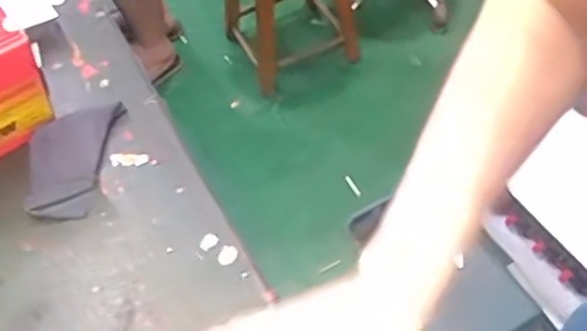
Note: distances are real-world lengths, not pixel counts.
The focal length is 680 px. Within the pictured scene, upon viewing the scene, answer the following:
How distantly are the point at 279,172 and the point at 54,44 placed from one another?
956mm

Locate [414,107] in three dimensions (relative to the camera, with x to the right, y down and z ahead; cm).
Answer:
(31.2, -14.9, 176.1)

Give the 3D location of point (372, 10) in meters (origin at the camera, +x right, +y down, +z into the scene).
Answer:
(0.200, -0.391, 1.727)

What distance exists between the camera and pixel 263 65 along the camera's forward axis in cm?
164.0

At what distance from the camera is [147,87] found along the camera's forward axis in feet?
2.333

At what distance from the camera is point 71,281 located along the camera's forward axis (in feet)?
1.874

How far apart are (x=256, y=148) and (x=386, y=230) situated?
119.4 centimetres

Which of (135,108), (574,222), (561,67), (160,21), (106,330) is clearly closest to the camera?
(561,67)

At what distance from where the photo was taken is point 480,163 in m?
0.392

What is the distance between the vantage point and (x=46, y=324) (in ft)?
1.795

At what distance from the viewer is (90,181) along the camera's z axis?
2.060ft

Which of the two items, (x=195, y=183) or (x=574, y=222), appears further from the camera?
(x=574, y=222)

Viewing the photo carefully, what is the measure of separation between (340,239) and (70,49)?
109.9cm

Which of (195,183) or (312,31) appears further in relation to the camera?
(312,31)

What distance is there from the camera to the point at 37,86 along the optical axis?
0.610m

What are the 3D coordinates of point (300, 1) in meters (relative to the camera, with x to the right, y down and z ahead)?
(0.019, -0.450, 1.881)

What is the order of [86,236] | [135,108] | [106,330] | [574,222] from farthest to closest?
[574,222], [135,108], [86,236], [106,330]

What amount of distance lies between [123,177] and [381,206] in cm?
74.1

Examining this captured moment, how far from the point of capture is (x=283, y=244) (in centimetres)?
168.3

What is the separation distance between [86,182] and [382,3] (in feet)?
4.141

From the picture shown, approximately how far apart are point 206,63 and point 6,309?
4.118ft

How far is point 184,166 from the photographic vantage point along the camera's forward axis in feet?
2.116

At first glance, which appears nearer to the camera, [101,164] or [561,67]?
[561,67]
